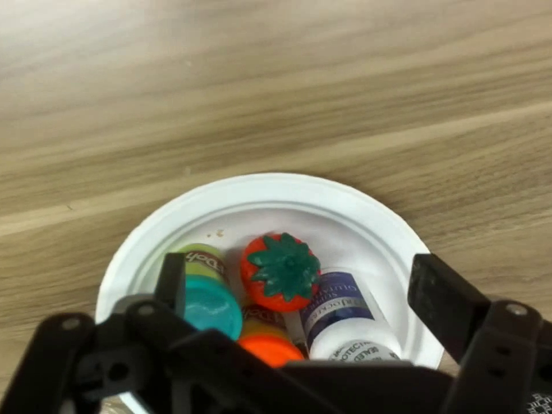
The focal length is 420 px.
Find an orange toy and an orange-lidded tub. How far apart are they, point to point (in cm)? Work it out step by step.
Orange toy: pixel (255, 287), depth: about 23.4 cm
Orange-lidded tub: pixel (269, 348), depth: about 22.6 cm
Difference in the image plane: about 3.2 cm
Depth difference = 23.4 - 22.6 = 0.8 cm
Straight-line distance = sqrt(difference in the image plane^2 + depth difference^2) = sqrt(3.2^2 + 0.8^2) = 3.3 cm
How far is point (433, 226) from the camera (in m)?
0.26
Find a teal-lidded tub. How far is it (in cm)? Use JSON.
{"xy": [213, 307], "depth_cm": 21.8}
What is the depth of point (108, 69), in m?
0.23
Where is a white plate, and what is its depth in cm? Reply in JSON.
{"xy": [275, 183], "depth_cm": 22.9}
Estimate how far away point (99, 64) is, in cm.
22.5
